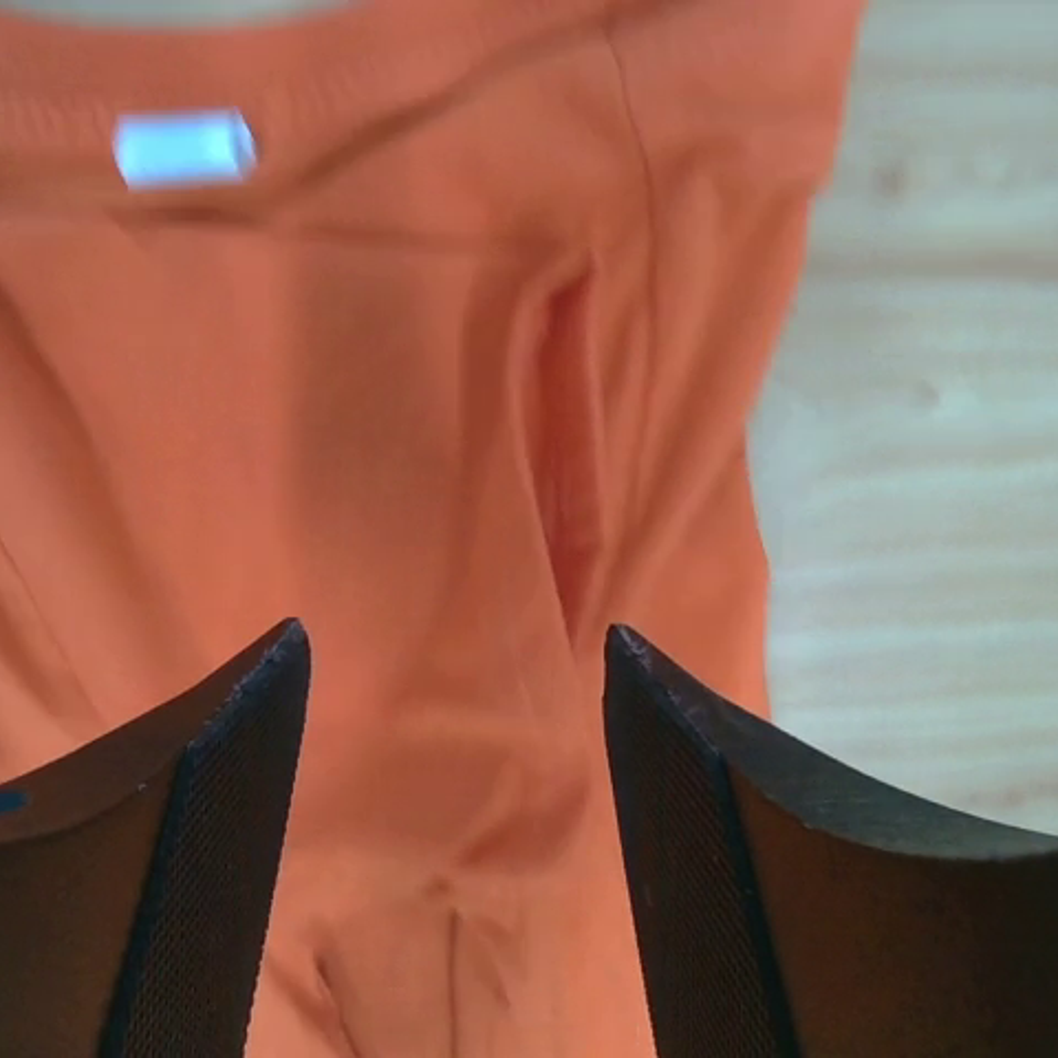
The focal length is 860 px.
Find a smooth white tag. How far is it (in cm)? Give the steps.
Pixel: (192, 148)
Opposite edges: (115, 153), (254, 145)
Size in the image = √((254 - 115)² + (153 - 145)²) = 139 px
Real size ≈ 2.8 cm
Depth = focal length × real size / size in the image = 860 × 2.8 / 139 = 17.3 cm
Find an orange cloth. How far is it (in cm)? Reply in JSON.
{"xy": [408, 391], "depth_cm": 20.0}
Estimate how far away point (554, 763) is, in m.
0.218
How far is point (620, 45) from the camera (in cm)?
17.6
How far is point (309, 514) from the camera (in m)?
0.205
